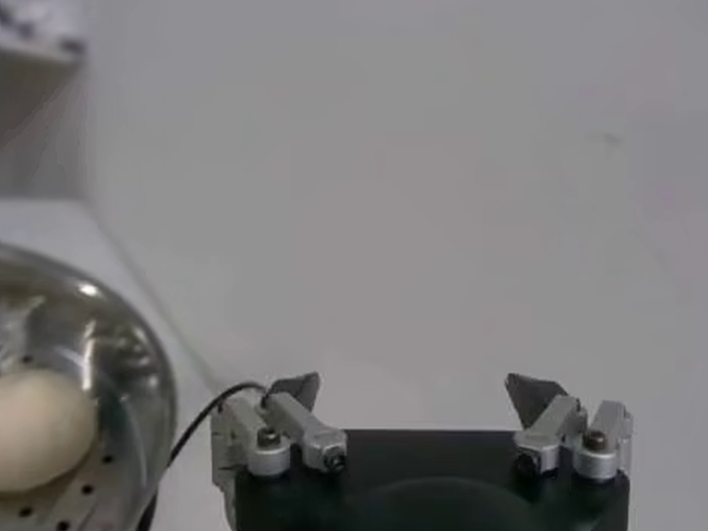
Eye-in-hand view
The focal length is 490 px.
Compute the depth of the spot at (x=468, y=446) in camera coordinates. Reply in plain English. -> About 0.153 m.
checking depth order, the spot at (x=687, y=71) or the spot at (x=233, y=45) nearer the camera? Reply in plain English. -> The spot at (x=687, y=71) is closer to the camera.
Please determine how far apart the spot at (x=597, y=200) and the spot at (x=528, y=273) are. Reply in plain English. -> Estimated: 0.065 m.
